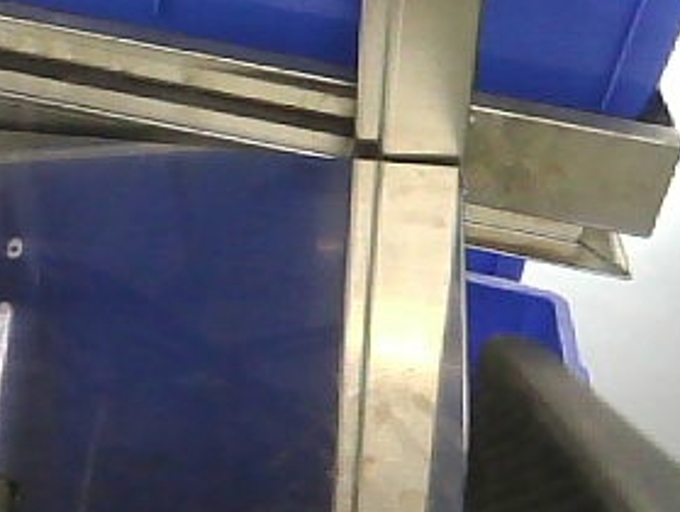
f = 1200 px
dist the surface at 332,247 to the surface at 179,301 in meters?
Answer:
0.088m
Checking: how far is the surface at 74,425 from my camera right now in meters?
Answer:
0.493m
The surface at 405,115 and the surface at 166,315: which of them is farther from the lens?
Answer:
the surface at 405,115
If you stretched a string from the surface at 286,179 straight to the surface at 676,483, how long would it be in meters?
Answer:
0.580m
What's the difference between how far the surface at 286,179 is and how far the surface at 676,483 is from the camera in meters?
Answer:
0.575m
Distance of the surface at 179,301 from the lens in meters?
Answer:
0.569m
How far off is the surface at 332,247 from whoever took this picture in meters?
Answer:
0.613m
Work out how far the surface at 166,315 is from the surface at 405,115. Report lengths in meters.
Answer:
0.204m
